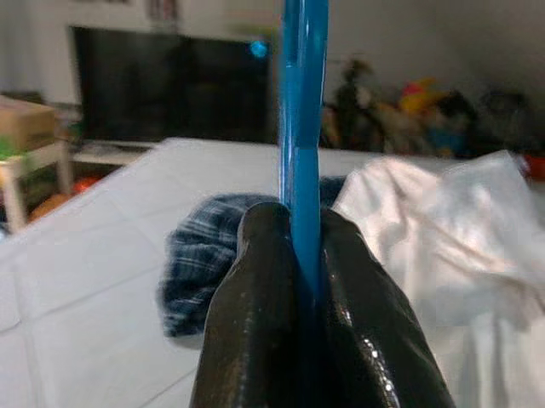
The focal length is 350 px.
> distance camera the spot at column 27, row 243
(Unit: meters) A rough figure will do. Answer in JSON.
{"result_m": 0.35}
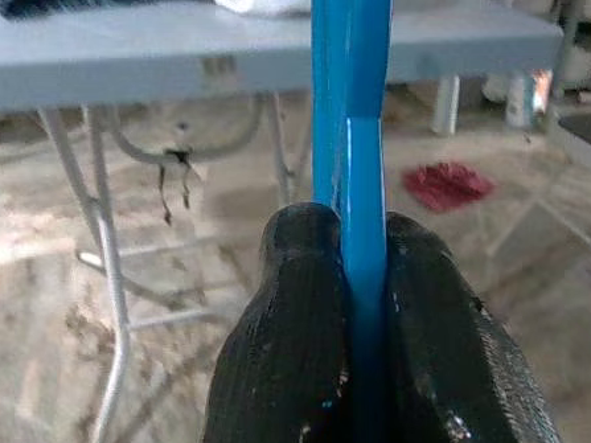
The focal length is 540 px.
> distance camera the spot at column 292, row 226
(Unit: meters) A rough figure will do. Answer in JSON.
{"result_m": 0.08}
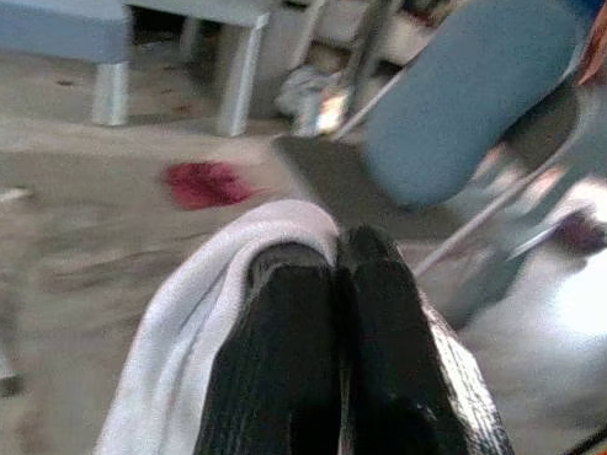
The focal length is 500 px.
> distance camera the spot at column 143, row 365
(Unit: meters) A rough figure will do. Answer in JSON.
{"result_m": 0.10}
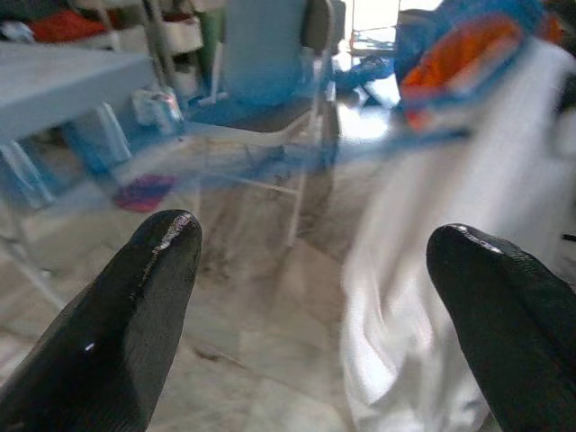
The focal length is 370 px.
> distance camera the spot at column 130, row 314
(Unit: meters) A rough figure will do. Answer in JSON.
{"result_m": 0.06}
